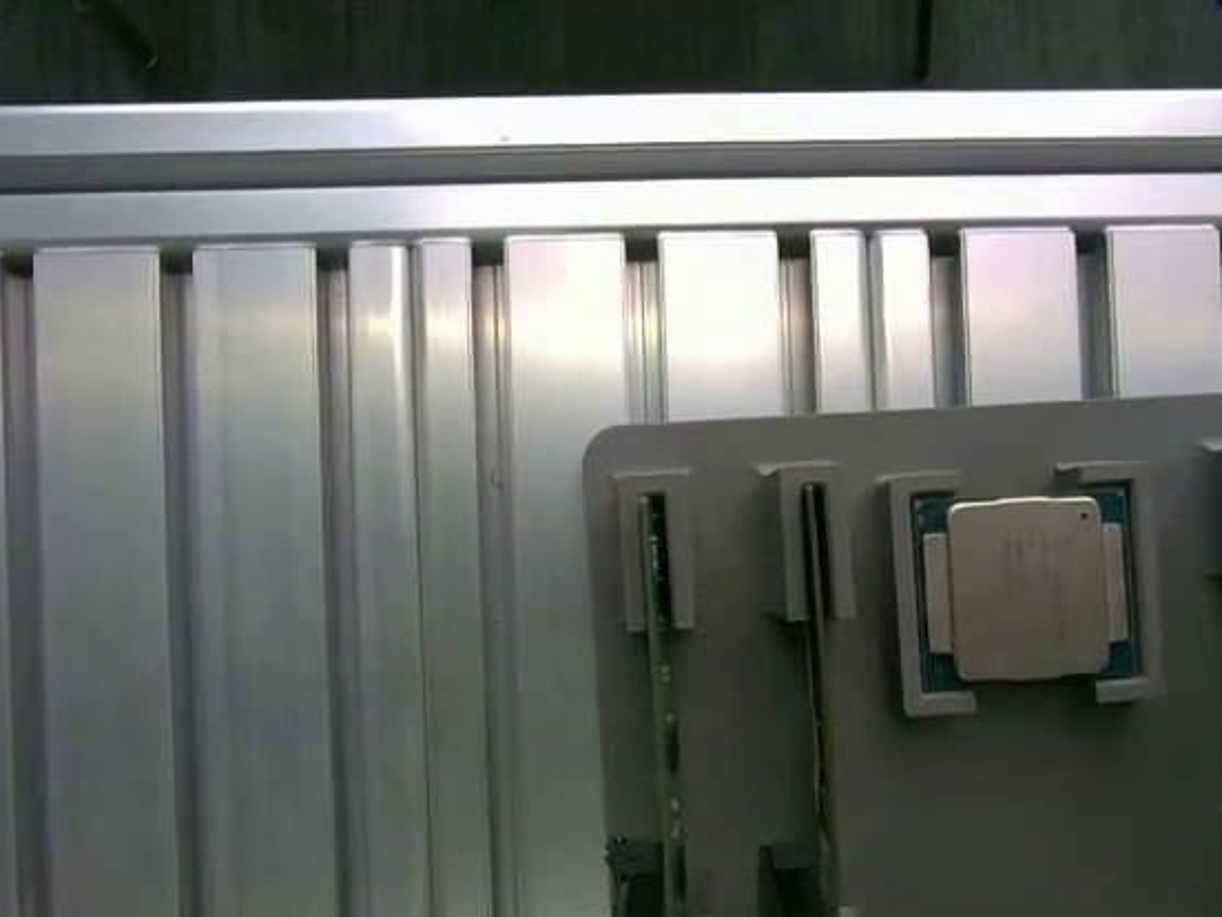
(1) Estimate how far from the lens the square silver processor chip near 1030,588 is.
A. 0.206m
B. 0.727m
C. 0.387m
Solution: A
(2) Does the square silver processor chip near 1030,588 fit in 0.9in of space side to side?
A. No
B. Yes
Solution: A
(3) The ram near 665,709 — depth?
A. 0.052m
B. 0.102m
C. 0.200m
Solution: C
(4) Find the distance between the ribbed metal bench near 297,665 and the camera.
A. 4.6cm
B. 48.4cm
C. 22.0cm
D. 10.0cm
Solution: C
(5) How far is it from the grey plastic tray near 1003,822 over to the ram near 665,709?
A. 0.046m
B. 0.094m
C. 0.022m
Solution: B
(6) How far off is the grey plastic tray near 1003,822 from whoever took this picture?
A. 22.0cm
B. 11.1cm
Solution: A
